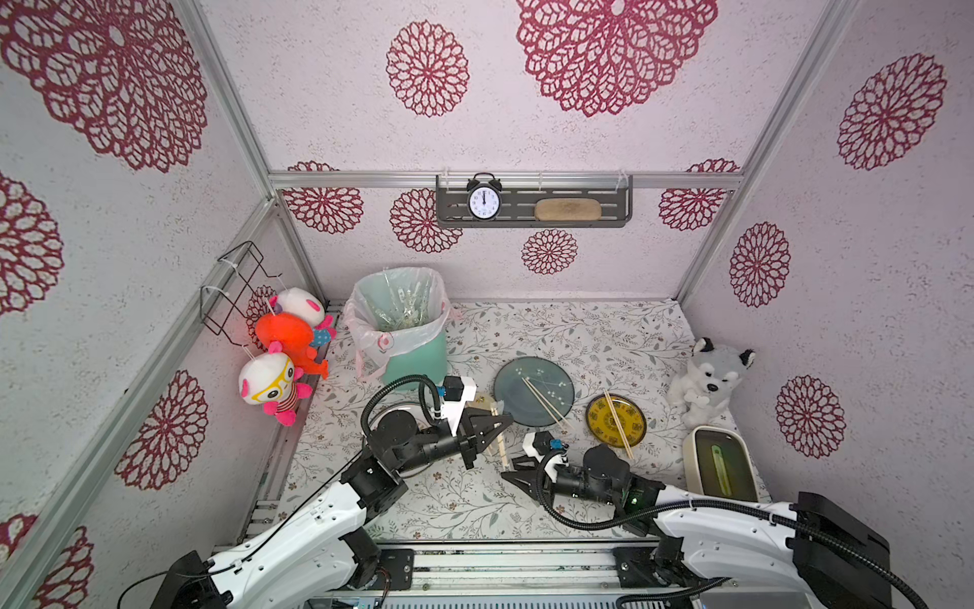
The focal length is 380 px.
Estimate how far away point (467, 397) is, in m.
0.580
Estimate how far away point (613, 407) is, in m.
0.971
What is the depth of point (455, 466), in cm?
89.8
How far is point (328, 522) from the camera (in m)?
0.504
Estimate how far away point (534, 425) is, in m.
0.947
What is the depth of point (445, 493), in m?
0.856
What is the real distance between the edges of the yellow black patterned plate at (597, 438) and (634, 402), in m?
0.142
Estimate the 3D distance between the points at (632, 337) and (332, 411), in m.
0.884
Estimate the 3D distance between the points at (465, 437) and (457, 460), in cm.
35.7
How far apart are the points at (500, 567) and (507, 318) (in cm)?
67.9
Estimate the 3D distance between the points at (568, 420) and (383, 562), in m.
0.516
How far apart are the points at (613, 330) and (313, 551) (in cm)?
95.7
